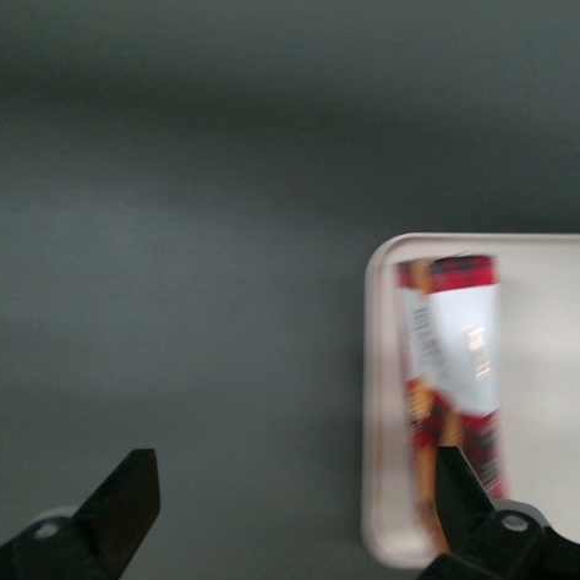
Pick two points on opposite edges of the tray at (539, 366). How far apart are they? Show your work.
Real size ≈ 22.0 cm
Opposite edges: (539, 235), (539, 508)
Size in the image = 508 - 235 = 273 px
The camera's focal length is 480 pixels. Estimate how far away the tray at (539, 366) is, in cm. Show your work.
Distance from the camera = focal length * real size / size in the image = 480 * 22.0 / 273 = 38.7 cm
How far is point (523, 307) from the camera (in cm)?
37.5
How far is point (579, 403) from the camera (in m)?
0.379
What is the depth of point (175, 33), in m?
0.364
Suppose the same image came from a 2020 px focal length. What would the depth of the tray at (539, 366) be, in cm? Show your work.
Distance from the camera = focal length * real size / size in the image = 2020 * 22.0 / 273 = 162.8 cm
